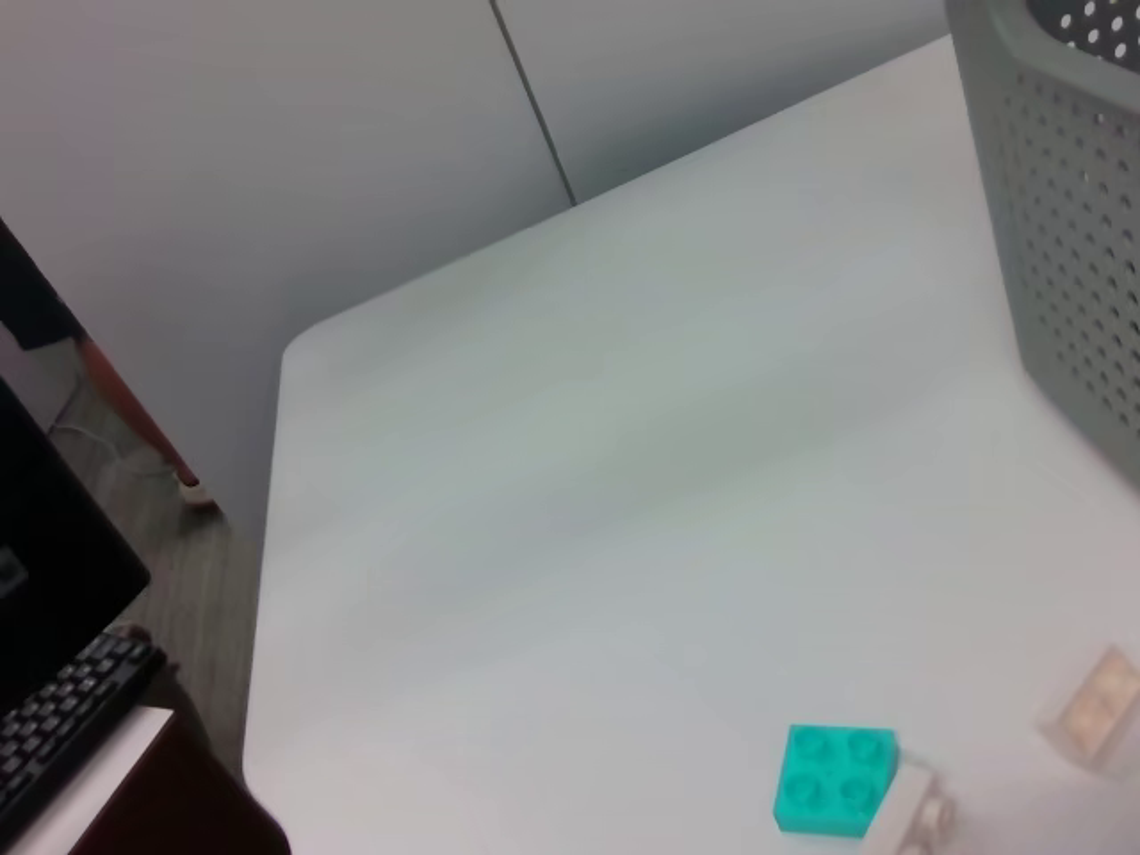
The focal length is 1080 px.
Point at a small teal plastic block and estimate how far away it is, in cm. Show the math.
Pixel: (838, 773)
Opposite edges: (781, 776), (890, 784)
Apparent size = √((890 - 781)² + (784 - 776)²) = 109 px
Physical size ≈ 3.1 cm
Depth = focal length × physical size / apparent size = 1080 × 3.1 / 109 = 30.7 cm
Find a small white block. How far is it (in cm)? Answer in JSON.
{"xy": [912, 820], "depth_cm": 29.7}
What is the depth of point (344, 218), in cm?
77.8
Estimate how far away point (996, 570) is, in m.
0.362
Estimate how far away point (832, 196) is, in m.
0.599
